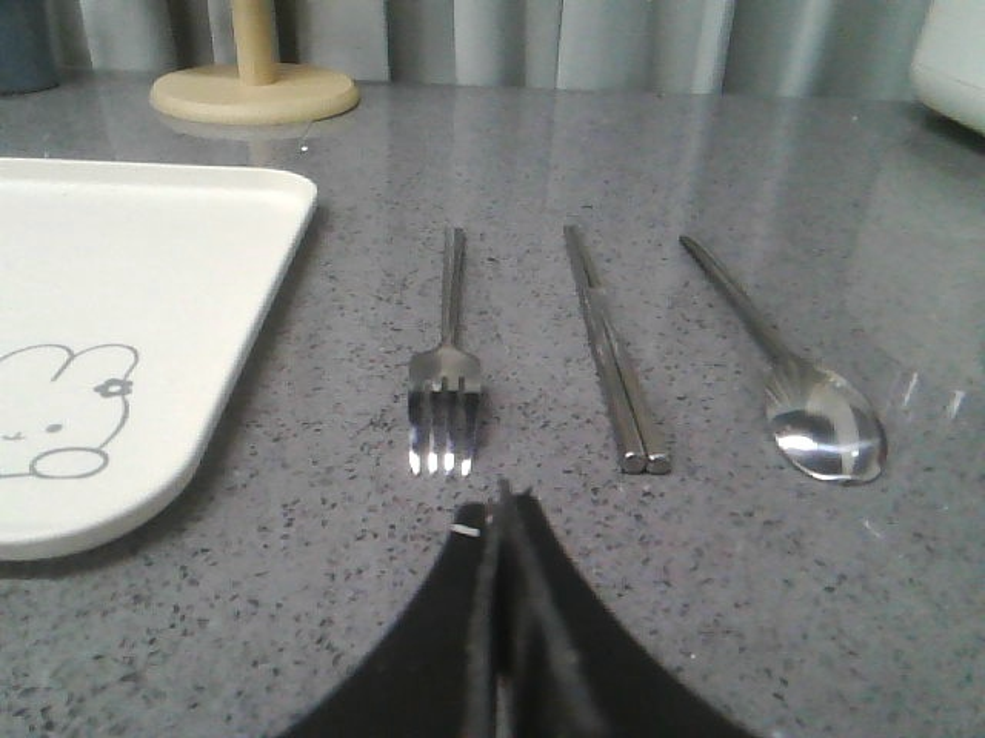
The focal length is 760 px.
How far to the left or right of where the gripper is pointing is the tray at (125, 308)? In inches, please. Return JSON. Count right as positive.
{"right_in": -5.7}

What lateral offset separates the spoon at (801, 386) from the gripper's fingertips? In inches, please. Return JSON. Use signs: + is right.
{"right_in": 4.1}

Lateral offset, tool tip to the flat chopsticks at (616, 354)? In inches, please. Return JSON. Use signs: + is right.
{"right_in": 1.7}

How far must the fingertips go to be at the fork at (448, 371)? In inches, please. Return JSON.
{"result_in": 5.2}

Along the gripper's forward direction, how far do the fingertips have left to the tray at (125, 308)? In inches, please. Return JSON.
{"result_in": 7.2}

